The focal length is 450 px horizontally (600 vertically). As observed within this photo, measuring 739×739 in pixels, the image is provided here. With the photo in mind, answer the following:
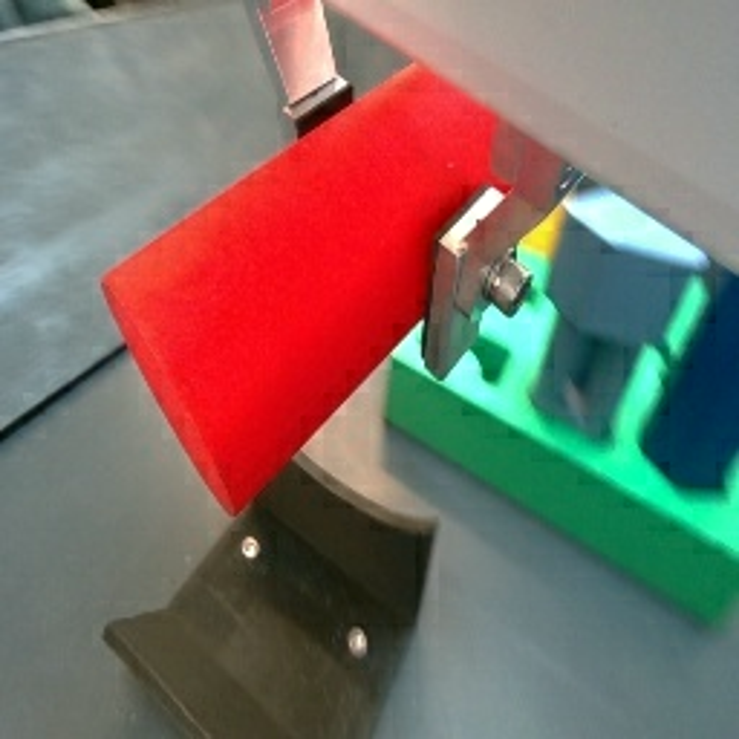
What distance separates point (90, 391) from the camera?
0.35 metres

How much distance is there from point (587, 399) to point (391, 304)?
20.0cm

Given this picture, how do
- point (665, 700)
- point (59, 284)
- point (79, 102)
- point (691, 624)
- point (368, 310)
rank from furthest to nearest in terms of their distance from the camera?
point (79, 102)
point (59, 284)
point (691, 624)
point (665, 700)
point (368, 310)

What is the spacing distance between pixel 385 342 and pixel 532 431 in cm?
18.6

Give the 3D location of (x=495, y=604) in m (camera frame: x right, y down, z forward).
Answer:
(0.080, 0.105, 0.266)

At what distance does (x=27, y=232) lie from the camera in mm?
345

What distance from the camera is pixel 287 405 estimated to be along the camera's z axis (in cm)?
10.8

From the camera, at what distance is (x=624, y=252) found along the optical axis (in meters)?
0.21

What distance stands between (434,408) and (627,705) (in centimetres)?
16.5

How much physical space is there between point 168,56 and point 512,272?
470mm

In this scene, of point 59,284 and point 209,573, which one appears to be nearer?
point 209,573

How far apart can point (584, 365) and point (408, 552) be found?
0.485 feet

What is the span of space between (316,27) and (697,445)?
0.830 ft

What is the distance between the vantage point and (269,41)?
136mm

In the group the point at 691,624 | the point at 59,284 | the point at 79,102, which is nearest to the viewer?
the point at 691,624

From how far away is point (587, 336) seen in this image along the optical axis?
262mm

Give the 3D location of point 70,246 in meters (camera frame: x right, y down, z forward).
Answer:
(-0.235, -0.075, 0.362)

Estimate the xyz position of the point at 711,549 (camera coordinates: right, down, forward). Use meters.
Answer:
(0.192, 0.074, 0.244)

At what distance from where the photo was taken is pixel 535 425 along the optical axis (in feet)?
0.93

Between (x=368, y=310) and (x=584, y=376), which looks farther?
(x=584, y=376)

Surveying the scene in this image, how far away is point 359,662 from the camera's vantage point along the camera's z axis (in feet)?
0.78

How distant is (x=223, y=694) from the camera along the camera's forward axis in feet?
0.70

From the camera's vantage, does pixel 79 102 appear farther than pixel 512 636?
Yes
